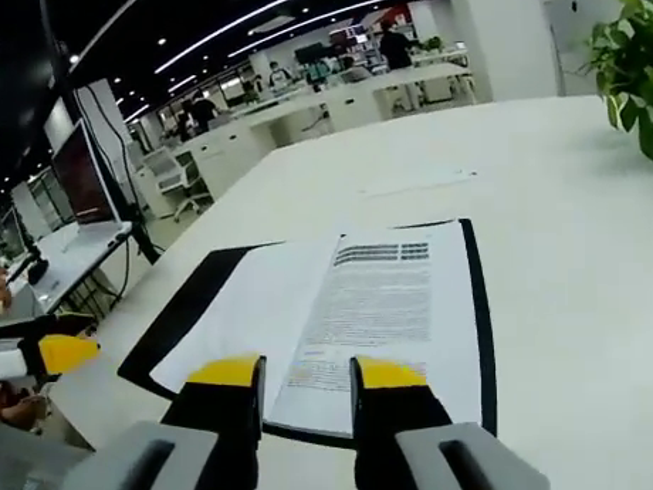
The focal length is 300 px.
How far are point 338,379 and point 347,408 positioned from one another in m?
0.033

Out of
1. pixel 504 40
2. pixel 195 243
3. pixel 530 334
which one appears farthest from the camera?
pixel 504 40

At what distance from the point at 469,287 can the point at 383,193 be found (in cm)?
30.0

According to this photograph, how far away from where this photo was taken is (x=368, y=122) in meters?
2.231

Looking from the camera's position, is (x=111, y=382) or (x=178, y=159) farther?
(x=178, y=159)

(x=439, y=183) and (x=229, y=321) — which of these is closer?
(x=229, y=321)

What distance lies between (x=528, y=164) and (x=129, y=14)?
443.6 centimetres

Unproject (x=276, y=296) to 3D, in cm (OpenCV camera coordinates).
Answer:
(-6.7, 6.9, 39.4)

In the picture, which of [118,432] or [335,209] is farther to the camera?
[335,209]

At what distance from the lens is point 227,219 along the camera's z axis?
0.708 meters

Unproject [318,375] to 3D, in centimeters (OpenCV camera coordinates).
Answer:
(-0.6, 12.5, 26.7)

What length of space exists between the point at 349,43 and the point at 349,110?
298.0cm

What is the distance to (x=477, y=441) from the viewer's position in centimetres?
5.7

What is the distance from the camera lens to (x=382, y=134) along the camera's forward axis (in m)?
0.907

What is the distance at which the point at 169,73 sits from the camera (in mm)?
4728

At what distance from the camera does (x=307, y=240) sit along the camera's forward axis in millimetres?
493

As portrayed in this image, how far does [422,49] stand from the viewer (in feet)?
14.350

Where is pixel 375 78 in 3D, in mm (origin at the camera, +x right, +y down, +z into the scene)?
(547, -1733, 2785)

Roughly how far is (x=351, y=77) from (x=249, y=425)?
13.631 feet

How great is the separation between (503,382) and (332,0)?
6923 millimetres

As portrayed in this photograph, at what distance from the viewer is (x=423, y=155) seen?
2.137 ft

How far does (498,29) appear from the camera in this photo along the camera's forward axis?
5.646 feet

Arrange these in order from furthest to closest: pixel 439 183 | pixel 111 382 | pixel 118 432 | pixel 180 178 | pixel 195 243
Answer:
pixel 180 178
pixel 195 243
pixel 439 183
pixel 111 382
pixel 118 432
